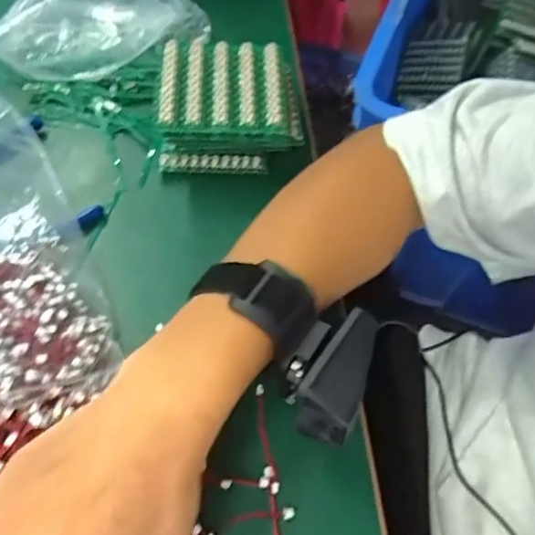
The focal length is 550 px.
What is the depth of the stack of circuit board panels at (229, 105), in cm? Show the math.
Edge pixels: (155, 105), (300, 105)
Physical span ≈ 10.6 cm
Span in the image = 300 - 155 = 145 px
Distance = focal length × physical span / span in the image = 550 × 10.6 / 145 = 40.2 cm
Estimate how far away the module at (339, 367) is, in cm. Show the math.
Edge pixels: (356, 307), (316, 438)
Physical span ≈ 7.0 cm
Span in the image = √((356 - 316)² + (438 - 307)²) = 137 px
Distance = focal length × physical span / span in the image = 550 × 7.0 / 137 = 28.1 cm
